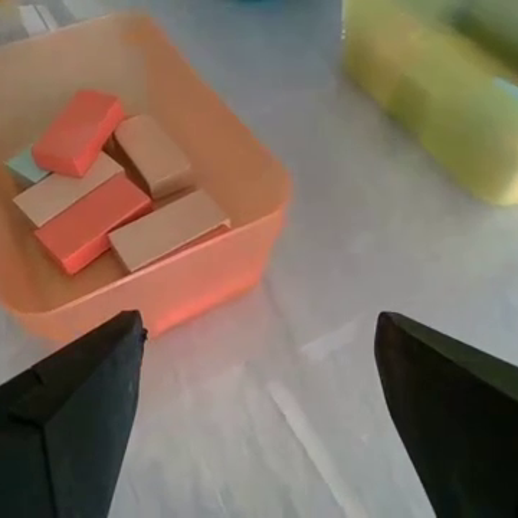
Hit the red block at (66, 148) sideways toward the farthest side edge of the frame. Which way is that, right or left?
Right.
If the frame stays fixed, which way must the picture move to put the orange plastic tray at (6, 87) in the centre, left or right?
Right.
